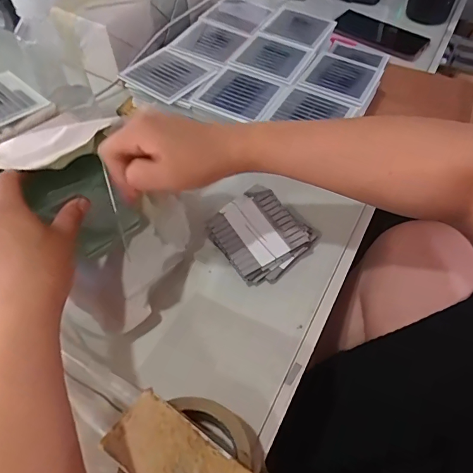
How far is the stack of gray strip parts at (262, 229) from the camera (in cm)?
44.6
